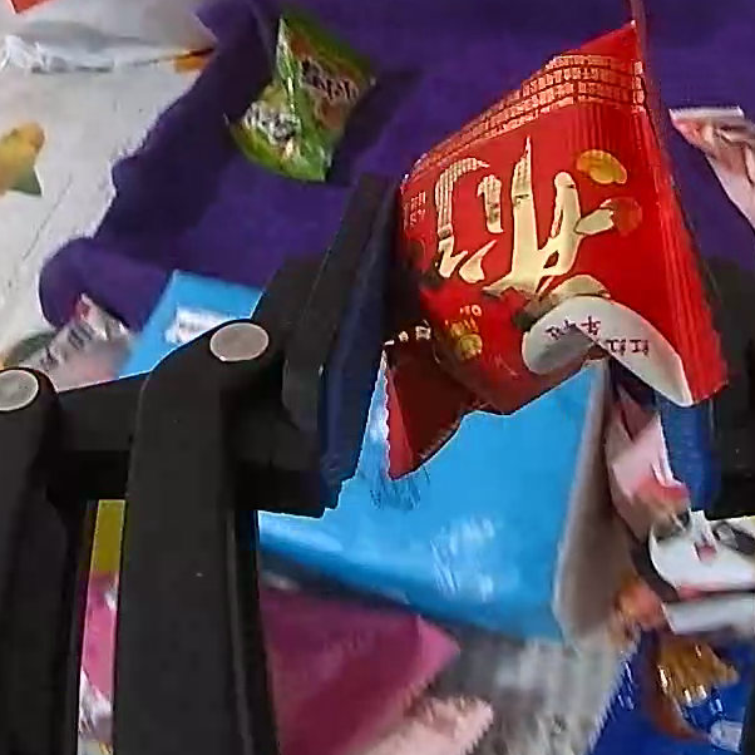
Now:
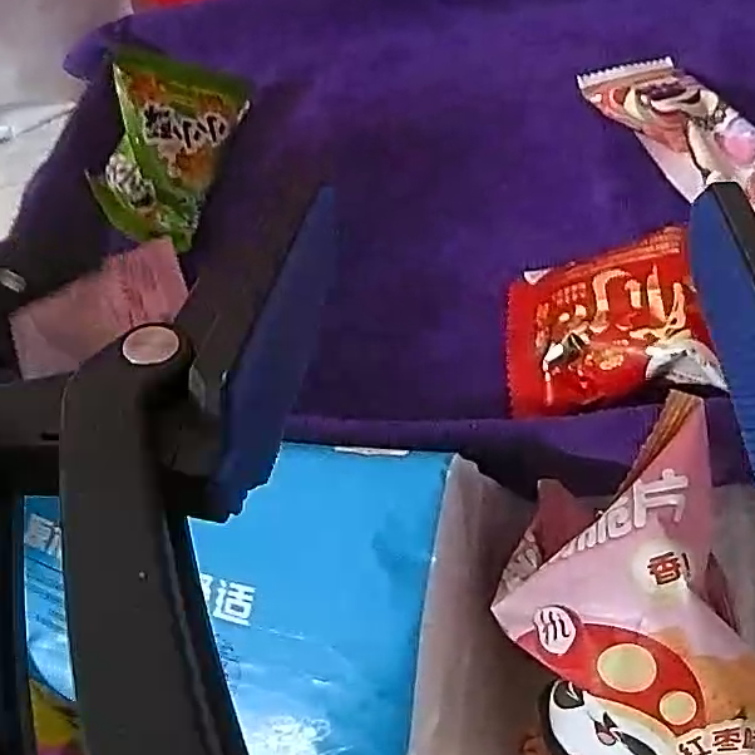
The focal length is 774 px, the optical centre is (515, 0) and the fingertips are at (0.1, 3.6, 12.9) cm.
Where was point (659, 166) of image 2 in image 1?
[719, 178]
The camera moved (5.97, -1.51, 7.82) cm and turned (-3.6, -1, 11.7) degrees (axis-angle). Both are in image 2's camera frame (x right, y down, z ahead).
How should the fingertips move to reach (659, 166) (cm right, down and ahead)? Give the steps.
In image 1: (719, 178)
Lens distortion: too large to triangulate
Depth by eye ≈ 24.1 cm
Right of the camera ≈ 4.6 cm
Down from the camera ≈ 5.3 cm
Offset = (right, down, depth) − fingertips = (4.6, 5.3, 24.1) − (0.1, 3.6, 12.9) = (4.5, 1.7, 11.2) cm
Between the fingers? no
